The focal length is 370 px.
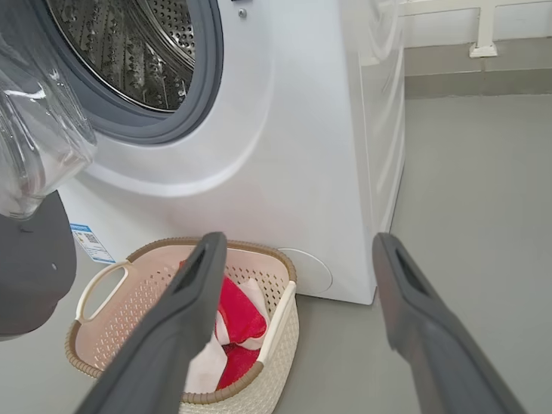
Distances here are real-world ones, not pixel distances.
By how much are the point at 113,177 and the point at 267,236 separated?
0.273 meters

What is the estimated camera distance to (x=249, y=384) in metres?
0.404

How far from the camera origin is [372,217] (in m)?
0.528

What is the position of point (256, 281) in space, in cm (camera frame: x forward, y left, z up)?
(60.2, 3.2, -12.2)

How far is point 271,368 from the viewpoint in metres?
0.440

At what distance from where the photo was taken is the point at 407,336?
0.269 ft

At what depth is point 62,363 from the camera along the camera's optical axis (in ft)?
2.214

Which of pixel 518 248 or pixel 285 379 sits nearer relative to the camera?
pixel 285 379

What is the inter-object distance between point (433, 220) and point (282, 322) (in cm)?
44.1

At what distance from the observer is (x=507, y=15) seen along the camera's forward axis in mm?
1174

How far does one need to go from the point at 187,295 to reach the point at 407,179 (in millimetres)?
850

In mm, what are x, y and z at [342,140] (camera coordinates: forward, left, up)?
(410, -73, 74)

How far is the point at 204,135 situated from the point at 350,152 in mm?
201

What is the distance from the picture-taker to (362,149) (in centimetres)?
44.7

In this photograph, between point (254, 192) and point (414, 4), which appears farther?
point (414, 4)

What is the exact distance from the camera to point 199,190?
1.788 ft

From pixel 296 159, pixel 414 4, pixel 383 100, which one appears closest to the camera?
pixel 296 159
